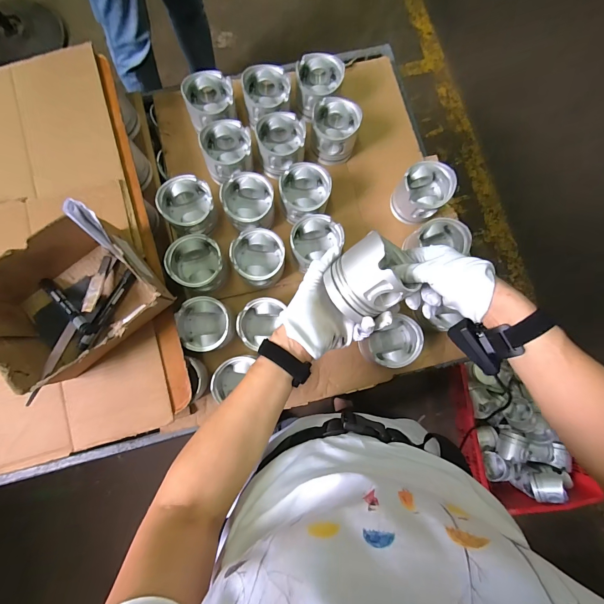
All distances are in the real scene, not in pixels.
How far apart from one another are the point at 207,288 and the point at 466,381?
3.491ft

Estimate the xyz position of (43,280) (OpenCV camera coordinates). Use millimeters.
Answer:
(-397, -33, 492)

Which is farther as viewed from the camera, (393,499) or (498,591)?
(393,499)

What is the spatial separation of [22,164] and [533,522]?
1692 mm

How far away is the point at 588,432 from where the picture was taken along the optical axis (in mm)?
299

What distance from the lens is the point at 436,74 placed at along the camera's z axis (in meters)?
1.532

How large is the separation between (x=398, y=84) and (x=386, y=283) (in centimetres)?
59.2

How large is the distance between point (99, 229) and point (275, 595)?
16.35 inches

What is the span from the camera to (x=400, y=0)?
1584mm

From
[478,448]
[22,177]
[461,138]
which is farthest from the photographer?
[461,138]

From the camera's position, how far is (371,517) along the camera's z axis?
0.723ft

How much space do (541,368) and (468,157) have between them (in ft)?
4.695

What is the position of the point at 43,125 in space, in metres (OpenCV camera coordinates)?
(-0.453, -0.309, 0.561)

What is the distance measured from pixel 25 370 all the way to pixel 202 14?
1209 mm

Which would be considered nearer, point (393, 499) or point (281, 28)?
point (393, 499)

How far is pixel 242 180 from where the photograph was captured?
0.580 m

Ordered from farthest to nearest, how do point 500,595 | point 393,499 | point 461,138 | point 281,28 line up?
point 281,28 → point 461,138 → point 393,499 → point 500,595

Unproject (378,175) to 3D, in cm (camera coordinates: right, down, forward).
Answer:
(16.4, -27.0, 68.3)

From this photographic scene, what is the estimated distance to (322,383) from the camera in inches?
24.24

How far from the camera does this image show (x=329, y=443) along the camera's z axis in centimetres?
36.8

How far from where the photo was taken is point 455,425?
1.224 m

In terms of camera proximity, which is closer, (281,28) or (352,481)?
(352,481)

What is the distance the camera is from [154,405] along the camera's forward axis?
48.8 centimetres
